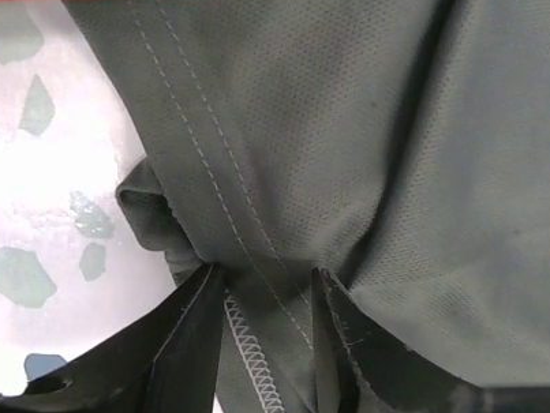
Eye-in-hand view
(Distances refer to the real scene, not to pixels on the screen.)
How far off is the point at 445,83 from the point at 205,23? 6.3 cm.
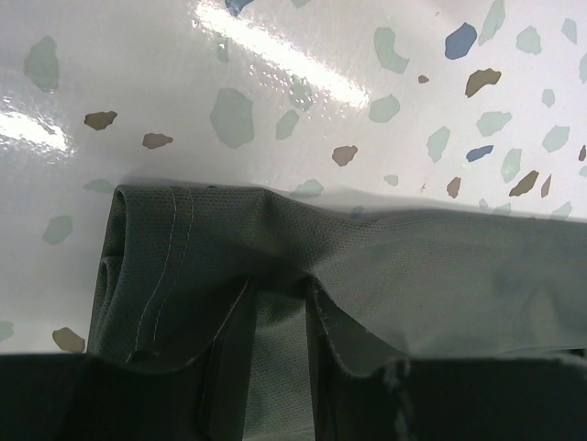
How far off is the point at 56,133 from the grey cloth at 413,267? 16.1 cm.
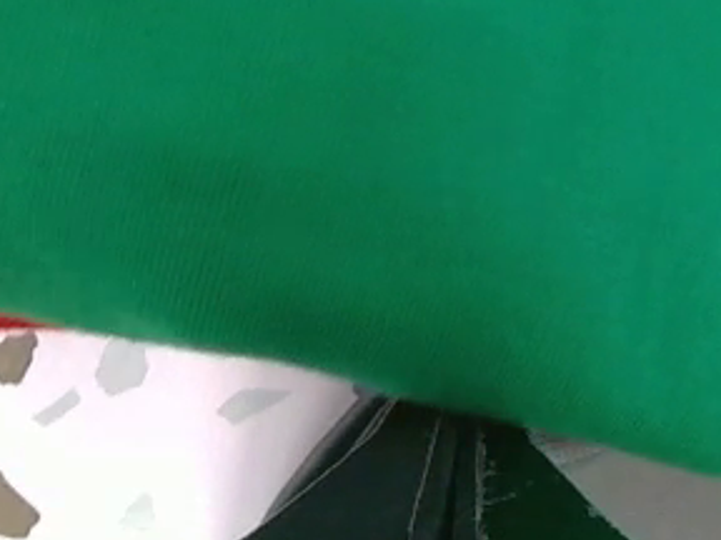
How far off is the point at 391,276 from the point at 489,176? 1.4 cm.
